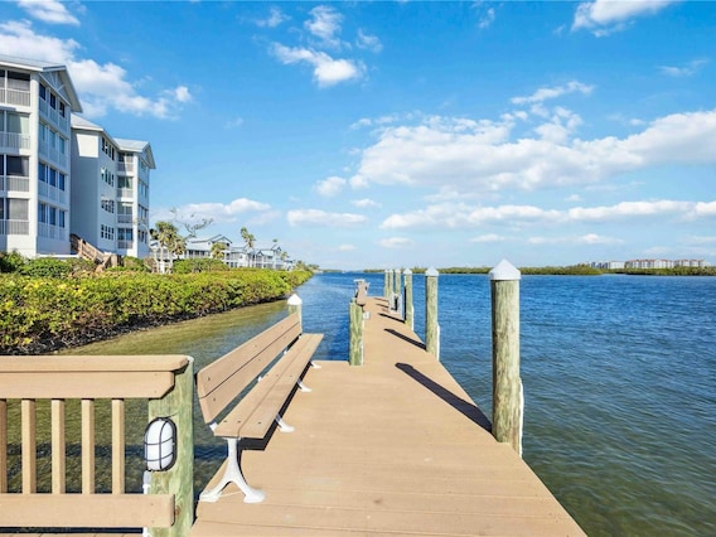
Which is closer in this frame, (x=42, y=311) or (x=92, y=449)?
(x=92, y=449)

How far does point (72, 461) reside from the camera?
4535mm

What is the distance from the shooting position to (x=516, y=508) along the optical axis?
9.82 feet

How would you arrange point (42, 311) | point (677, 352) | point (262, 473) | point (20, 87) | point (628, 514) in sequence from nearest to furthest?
1. point (262, 473)
2. point (628, 514)
3. point (42, 311)
4. point (677, 352)
5. point (20, 87)

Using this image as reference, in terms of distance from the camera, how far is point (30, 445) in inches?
91.1

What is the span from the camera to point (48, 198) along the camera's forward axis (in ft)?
78.7

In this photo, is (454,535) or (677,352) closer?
(454,535)

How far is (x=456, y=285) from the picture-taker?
73195mm

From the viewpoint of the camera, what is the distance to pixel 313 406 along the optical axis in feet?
17.2

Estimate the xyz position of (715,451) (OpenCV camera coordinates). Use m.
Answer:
(5.33, 2.75, 5.96)

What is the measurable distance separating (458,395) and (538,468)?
4.34ft

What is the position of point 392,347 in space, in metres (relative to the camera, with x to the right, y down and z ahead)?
(0.84, 1.96, 9.56)

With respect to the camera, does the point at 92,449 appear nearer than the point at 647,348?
Yes

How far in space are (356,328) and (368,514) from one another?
4.71m

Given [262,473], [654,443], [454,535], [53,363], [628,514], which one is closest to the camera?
[53,363]

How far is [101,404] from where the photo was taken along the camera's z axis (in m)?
6.47

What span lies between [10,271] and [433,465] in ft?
74.6

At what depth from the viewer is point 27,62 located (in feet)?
73.1

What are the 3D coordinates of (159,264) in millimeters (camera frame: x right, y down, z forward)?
(-19820, -412, 37437)

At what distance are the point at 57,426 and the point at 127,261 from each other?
3238 cm

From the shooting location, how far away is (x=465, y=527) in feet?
8.99

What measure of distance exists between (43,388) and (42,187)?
28.4m

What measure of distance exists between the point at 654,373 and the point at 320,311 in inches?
617
